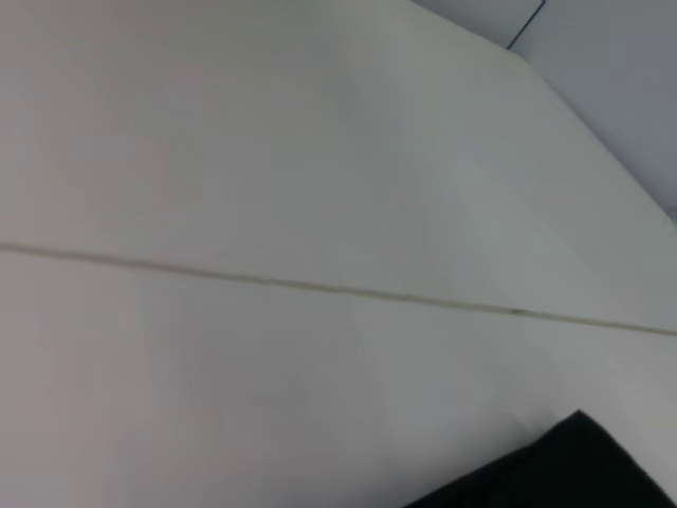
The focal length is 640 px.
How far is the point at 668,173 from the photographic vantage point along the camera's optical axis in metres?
0.849

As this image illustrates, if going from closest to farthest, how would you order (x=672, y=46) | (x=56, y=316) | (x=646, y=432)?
(x=56, y=316) → (x=646, y=432) → (x=672, y=46)

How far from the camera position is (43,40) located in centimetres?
36.7

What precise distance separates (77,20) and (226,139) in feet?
0.386

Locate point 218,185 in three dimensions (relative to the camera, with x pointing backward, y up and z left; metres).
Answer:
(-0.360, 0.040, 0.063)

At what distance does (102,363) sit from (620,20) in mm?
913

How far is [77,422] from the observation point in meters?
0.222

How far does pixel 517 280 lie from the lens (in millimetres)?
475

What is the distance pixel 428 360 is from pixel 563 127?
0.609 meters

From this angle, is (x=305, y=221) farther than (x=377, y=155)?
No

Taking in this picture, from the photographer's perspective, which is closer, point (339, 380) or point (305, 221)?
point (339, 380)

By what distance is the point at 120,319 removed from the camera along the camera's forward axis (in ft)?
0.858

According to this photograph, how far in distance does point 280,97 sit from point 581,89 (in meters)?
0.638

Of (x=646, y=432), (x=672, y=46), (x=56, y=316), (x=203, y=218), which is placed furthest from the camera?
(x=672, y=46)

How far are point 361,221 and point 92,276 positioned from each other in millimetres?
191

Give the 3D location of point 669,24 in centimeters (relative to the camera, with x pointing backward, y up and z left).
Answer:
(-86.0, 30.9, -44.7)

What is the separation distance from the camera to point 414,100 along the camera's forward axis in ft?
2.071

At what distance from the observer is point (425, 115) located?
0.621 metres

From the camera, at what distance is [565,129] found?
859mm

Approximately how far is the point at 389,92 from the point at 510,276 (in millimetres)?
232

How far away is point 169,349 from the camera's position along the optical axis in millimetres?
264

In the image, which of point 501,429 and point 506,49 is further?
point 506,49

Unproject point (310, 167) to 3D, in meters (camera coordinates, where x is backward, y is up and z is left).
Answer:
(-0.430, 0.060, 0.014)
